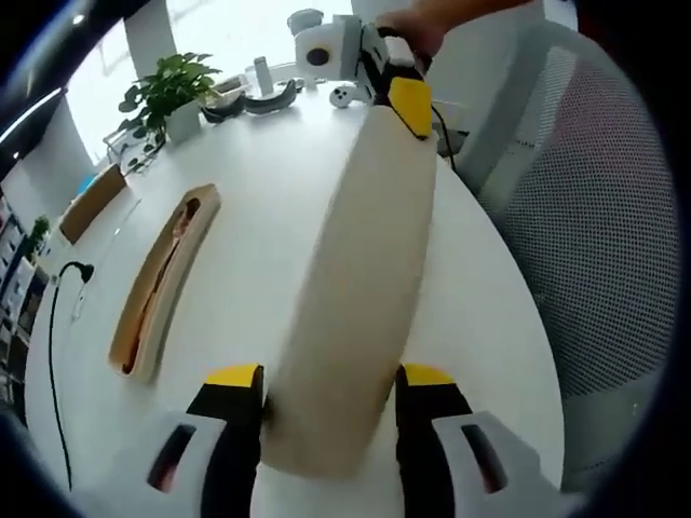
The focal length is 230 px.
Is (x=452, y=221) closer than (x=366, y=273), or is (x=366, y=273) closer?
(x=366, y=273)

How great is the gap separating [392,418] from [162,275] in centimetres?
22.0

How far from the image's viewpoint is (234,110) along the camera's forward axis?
62.9 cm

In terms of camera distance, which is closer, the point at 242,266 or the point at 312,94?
the point at 242,266

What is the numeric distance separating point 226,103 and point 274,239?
0.846 metres

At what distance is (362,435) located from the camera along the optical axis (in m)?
0.084

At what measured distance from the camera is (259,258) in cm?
18.8

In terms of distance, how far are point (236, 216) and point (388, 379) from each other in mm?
218

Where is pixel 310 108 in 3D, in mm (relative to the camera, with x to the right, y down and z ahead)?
(-73, -408, 509)

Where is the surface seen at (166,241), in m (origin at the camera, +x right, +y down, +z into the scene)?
(-0.191, -0.022, 0.203)

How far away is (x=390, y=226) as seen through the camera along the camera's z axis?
11.1 centimetres

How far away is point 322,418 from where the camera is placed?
0.272ft

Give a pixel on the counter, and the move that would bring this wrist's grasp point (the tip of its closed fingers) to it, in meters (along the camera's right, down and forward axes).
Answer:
(248,162), offset (-0.139, -0.208, 0.197)

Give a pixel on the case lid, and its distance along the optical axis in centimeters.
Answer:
(356, 281), 10.1 centimeters

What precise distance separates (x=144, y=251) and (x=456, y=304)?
35.5 centimetres

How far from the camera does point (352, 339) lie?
0.094 meters

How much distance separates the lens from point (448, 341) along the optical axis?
126 mm

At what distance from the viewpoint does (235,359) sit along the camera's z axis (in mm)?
134

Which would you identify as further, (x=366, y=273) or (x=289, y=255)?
(x=289, y=255)
